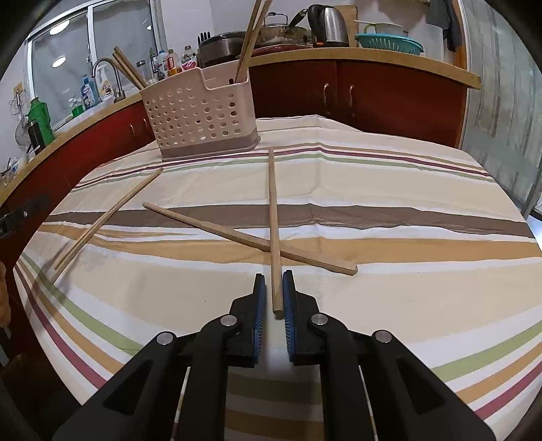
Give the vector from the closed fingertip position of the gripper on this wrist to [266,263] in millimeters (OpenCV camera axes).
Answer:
(-5, -12, 14)

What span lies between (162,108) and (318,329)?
35.3 centimetres

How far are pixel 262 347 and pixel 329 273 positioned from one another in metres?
0.063

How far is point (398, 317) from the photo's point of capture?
0.326ft

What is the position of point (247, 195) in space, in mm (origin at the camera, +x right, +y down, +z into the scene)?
(-25, -33, 206)

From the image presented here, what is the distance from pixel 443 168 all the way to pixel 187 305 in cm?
34.9

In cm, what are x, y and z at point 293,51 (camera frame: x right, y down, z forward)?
(6.8, -56.2, 47.8)

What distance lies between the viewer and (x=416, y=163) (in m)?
0.229

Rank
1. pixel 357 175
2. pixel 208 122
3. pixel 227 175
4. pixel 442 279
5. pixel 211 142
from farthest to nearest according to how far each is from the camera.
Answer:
pixel 211 142, pixel 208 122, pixel 227 175, pixel 357 175, pixel 442 279

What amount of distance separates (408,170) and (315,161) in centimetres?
12.2

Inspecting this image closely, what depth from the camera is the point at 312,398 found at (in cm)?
7.6

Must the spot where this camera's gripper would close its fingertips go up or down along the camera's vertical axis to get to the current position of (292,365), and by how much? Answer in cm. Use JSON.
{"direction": "down", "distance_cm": 3.5}

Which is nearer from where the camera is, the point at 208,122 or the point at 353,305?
the point at 353,305

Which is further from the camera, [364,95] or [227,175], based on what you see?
[364,95]

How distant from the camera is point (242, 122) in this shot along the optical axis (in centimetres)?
27.2

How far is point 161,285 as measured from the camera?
13.8 cm

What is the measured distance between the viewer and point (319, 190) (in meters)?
0.195

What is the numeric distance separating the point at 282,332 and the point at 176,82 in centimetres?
32.8

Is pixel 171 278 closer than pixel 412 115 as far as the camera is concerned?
Yes

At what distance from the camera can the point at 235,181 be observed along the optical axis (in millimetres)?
231

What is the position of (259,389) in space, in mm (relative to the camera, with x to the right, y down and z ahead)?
(-6, 82, 83)

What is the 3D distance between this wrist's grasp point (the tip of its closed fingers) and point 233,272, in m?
0.031

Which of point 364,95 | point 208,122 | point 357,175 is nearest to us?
point 357,175

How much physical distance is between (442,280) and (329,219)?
0.339ft

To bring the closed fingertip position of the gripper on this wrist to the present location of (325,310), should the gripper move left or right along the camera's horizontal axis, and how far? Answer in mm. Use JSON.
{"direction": "right", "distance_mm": 30}

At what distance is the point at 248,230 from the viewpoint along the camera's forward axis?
0.169m

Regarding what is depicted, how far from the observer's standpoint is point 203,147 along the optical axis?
30.2cm
